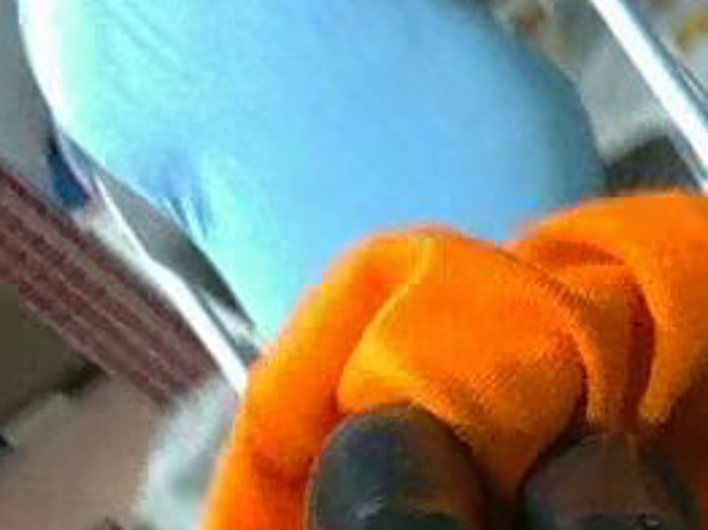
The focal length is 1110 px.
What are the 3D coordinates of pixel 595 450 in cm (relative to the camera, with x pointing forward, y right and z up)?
(8.6, 2.0, -1.5)

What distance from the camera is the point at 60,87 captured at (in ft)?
2.833

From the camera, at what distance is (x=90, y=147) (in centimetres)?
86.7

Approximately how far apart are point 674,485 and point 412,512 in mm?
26

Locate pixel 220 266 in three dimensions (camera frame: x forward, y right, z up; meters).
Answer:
(0.848, -0.099, -0.004)

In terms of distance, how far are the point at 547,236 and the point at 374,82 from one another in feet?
2.261

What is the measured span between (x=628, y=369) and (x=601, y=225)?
1.9cm

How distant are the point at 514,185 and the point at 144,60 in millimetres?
287

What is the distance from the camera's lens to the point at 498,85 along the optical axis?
0.776m

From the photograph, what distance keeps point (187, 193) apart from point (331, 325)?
2.481 feet

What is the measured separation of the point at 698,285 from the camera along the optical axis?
0.333 ft

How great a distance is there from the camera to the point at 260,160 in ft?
2.695

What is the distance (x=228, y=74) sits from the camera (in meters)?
0.821

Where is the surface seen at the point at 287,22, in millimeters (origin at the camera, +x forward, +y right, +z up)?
(804, -44, 166)

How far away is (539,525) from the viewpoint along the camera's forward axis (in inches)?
3.13

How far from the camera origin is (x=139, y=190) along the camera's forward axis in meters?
0.874

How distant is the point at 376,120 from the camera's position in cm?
79.3

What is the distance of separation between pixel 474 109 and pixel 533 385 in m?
0.699
